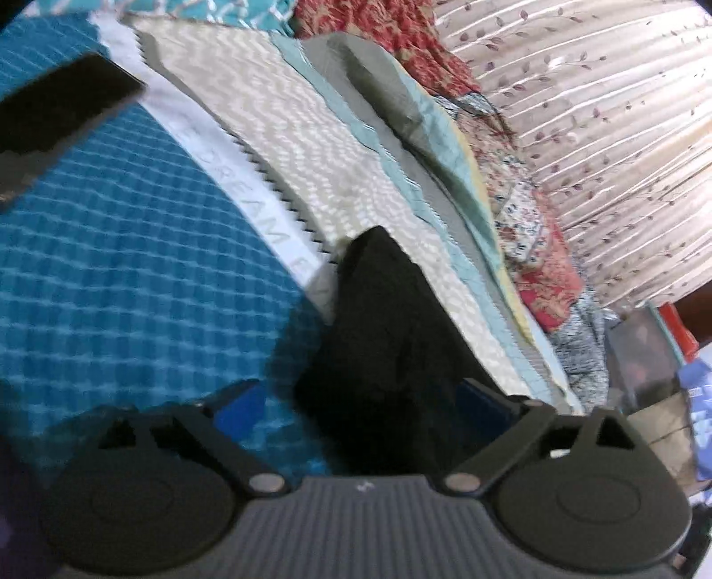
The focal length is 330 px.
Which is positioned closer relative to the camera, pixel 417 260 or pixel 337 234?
pixel 337 234

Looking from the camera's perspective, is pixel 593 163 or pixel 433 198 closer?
pixel 433 198

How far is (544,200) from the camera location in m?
0.922

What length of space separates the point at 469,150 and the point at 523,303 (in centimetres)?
38.7

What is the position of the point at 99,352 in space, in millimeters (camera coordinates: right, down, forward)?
(-102, 17, 98)

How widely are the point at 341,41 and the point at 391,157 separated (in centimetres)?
27.7

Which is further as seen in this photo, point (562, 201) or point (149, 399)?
point (562, 201)

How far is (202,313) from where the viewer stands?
0.463 feet

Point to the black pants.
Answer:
(383, 321)

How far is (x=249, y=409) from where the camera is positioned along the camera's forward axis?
0.116 m

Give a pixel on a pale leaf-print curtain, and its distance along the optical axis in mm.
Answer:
(601, 134), 945 mm

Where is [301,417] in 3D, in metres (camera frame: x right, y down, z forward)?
(-0.030, 0.054, 0.156)

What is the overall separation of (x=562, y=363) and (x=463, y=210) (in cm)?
58.8

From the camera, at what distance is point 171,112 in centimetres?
18.1

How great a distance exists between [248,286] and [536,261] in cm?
71.0

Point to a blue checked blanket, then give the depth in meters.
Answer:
[111, 267], 0.117 meters

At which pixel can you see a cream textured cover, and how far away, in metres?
[312, 134], 0.331 metres

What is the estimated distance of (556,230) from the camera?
820 mm

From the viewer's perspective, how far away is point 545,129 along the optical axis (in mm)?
1020

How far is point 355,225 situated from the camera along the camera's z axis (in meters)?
0.289

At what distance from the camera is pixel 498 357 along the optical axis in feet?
1.606
